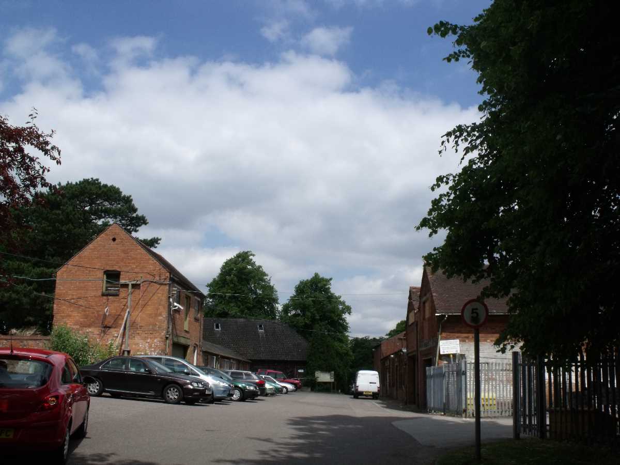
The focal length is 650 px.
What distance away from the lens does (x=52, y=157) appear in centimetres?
1036

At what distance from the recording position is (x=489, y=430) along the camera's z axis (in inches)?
648

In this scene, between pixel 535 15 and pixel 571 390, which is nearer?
pixel 535 15

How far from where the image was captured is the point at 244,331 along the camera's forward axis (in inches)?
2874

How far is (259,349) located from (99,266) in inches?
1452

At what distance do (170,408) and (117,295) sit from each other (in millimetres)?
18106

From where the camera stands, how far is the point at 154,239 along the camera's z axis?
2227 inches

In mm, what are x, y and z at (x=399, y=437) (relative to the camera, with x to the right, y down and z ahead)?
(2053, 4692, 14969)

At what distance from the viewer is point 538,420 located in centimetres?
1320

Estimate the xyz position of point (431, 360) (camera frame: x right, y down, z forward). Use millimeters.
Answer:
(5897, 6249, 31812)

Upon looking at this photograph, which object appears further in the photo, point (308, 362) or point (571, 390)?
point (308, 362)

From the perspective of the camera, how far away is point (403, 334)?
5478 centimetres

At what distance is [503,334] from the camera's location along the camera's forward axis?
11.2 metres

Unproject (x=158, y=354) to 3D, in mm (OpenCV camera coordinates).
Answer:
(-8179, 6586, 35375)

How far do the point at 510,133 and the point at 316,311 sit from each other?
68595mm

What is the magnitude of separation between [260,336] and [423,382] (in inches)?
1705

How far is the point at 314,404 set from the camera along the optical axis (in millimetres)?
31125

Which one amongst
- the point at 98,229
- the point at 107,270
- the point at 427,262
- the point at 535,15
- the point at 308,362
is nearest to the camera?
the point at 535,15

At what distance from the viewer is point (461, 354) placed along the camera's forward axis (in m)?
28.4

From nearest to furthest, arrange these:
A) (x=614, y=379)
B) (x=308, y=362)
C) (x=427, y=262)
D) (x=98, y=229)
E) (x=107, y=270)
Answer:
(x=614, y=379)
(x=427, y=262)
(x=107, y=270)
(x=98, y=229)
(x=308, y=362)

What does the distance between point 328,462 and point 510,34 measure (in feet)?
23.6

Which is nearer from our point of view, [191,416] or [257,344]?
[191,416]

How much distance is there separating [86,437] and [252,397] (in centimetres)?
2187
